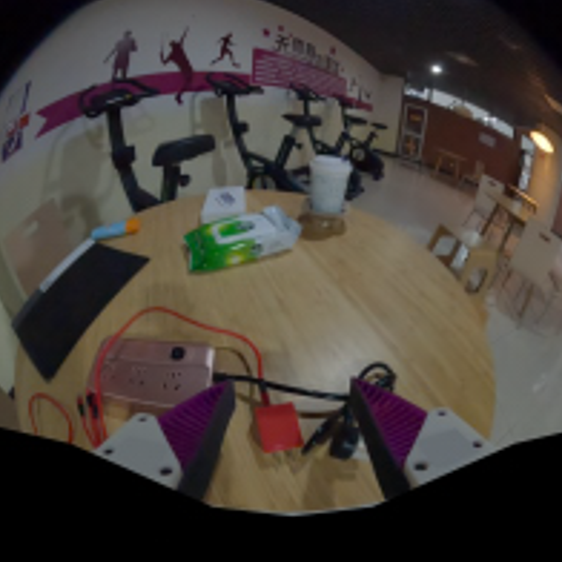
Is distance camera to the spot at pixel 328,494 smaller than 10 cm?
no
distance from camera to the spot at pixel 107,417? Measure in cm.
20.2 cm
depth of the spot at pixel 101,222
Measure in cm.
155.4 cm
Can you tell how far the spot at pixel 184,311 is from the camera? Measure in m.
0.345 m
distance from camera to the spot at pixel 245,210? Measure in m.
0.557 m
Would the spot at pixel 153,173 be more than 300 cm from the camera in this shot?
no
